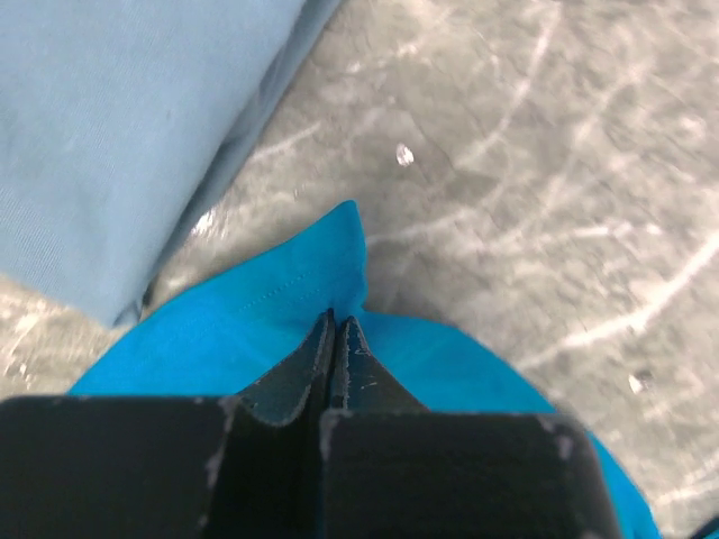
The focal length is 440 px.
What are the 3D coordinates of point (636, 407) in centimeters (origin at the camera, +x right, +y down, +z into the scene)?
(15.1, 7.3, 23.6)

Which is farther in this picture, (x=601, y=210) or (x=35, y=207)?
(x=601, y=210)

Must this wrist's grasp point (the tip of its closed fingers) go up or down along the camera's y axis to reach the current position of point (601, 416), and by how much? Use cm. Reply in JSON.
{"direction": "down", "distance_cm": 6.0}

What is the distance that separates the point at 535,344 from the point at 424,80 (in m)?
0.131

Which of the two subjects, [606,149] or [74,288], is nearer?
[74,288]

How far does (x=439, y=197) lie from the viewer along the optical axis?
0.573 ft

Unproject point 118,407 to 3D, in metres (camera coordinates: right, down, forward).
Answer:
(-0.018, 0.010, 0.034)

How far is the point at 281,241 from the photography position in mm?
174

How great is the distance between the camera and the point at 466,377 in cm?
21.1

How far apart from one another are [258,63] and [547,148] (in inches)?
4.72

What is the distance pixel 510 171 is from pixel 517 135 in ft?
0.045

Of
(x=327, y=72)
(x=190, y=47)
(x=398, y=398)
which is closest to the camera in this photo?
(x=398, y=398)

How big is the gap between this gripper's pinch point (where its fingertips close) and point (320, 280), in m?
0.024

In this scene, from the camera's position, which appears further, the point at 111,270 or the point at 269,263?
the point at 269,263

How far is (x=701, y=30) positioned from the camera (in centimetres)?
16.2

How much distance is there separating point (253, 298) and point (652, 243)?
177 millimetres

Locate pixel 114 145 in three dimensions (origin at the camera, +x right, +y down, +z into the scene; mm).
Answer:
(-64, -33, 115)

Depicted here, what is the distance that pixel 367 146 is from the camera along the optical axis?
0.163 meters

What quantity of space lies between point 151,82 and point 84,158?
0.098ft

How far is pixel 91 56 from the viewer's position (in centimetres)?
10.5

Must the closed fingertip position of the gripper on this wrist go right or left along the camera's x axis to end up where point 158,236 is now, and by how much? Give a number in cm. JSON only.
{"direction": "left", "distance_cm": 5.3}

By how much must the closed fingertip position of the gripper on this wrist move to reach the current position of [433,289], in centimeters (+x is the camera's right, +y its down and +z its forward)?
(3.8, -1.0, 4.2)

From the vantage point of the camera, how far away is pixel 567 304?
8.01 inches

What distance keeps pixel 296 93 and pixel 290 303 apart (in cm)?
7.7

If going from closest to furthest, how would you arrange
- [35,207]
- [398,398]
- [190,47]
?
[398,398] → [190,47] → [35,207]

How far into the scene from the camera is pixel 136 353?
18.6 cm

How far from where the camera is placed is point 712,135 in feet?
0.587
